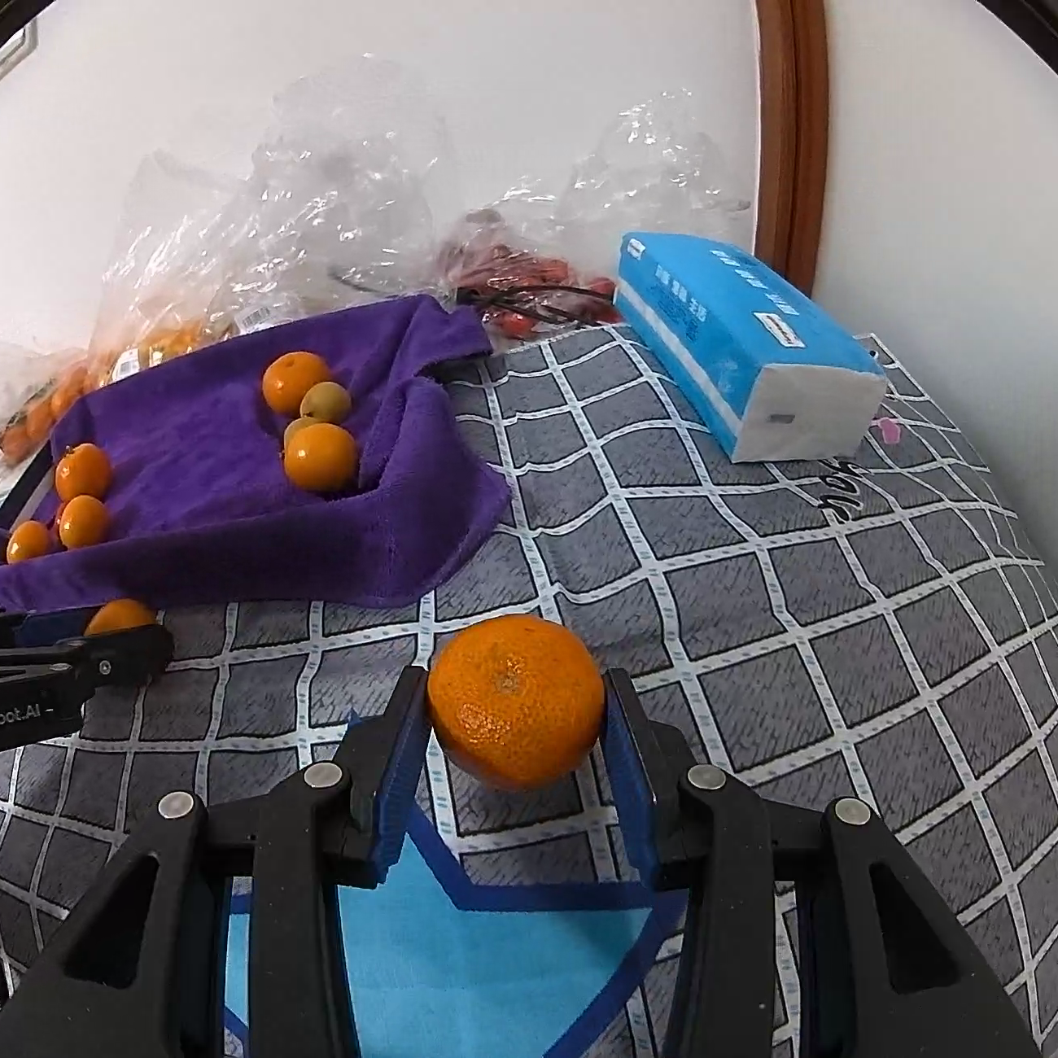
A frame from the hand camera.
Which would a tape measure from the camera show a smaller reading for, the dimpled round tangerine at 516,692 or the blue tissue pack at 774,376? Format: JSON
=> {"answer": "the dimpled round tangerine"}
After spinning the image a half circle, would the purple towel at 222,531 lie right or left of centre? Format: JSON
=> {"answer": "right"}
If someone behind the camera can't find the blue tissue pack at 774,376, should I say check to the left or right of the dimpled round tangerine at 516,692? Format: JSON
=> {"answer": "right"}
From the camera's view, the space between the blue tissue pack at 774,376 and the dimpled round tangerine at 516,692 lies on which side of the blue tissue pack at 774,376, right or left? Format: JSON
=> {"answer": "left"}
If the camera had to face the purple towel at 222,531 squarely, which way would it rotate, left or right? Format: JSON
=> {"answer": "left"}
